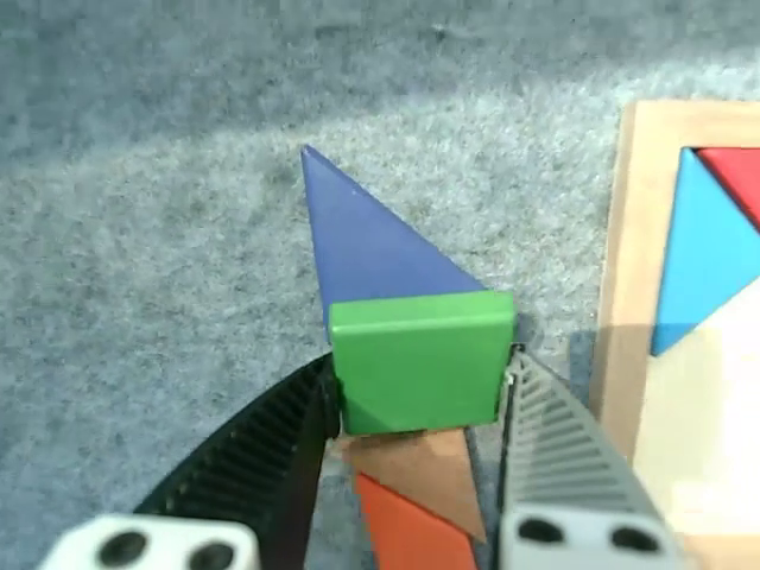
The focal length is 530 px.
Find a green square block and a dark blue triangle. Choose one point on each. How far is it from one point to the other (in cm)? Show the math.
Green square block: at (420, 361), depth ≈ 11.9 cm
Dark blue triangle: at (371, 255), depth ≈ 12.4 cm
Difference in the image plane ≈ 2.6 cm
Depth difference = 12.4 - 11.9 = 0.5 cm
Straight-line distance = √(difference in the image plane² + depth difference²) = √(2.6² + 0.5²) = 2.6 cm
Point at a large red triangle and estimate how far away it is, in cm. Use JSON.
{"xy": [734, 166], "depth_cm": 11.6}
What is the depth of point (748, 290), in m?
0.129
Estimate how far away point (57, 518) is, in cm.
15.4
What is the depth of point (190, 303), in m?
0.138
